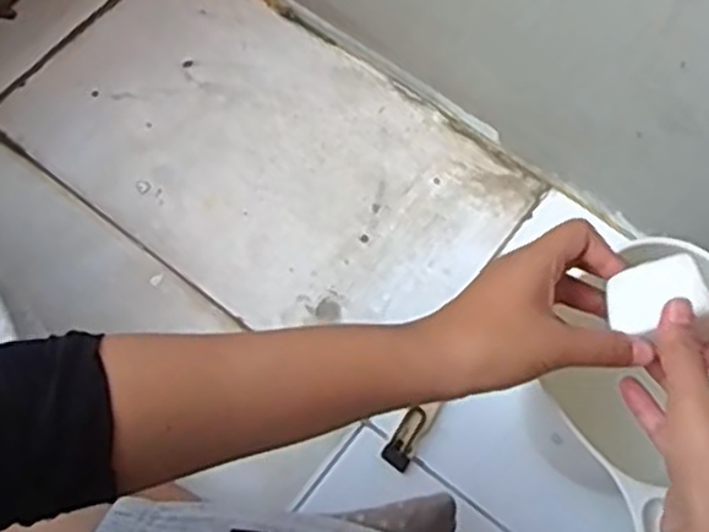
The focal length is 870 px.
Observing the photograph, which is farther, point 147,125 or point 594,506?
point 147,125

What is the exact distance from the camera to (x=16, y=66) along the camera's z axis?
2.401 feet

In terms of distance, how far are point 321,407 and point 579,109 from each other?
32.2 centimetres

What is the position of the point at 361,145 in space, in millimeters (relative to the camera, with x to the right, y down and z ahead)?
(6, -99, 712)

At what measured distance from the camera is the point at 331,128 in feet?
2.354

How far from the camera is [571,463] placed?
0.593 meters

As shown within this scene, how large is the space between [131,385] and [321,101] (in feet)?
1.363

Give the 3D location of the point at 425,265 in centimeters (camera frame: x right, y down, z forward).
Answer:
(5.5, 0.0, 67.5)

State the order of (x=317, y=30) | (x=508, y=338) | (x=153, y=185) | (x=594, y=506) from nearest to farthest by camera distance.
(x=508, y=338) → (x=594, y=506) → (x=153, y=185) → (x=317, y=30)

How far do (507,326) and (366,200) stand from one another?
28.6 centimetres

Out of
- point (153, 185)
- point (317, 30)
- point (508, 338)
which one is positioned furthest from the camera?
point (317, 30)

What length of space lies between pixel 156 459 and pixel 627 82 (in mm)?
380

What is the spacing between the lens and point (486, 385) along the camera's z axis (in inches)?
16.93

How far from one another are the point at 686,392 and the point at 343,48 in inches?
18.02

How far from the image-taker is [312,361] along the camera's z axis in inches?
15.67

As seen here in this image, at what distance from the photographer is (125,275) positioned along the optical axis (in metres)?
0.657

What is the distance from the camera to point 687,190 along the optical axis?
1.976 feet

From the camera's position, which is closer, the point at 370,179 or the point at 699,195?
the point at 699,195

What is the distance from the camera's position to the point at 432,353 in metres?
0.418

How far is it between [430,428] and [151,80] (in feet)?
1.205

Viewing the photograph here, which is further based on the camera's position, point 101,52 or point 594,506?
point 101,52

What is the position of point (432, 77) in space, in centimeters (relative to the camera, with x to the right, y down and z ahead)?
(6.3, -15.1, 70.0)

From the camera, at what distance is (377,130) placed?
0.719 meters
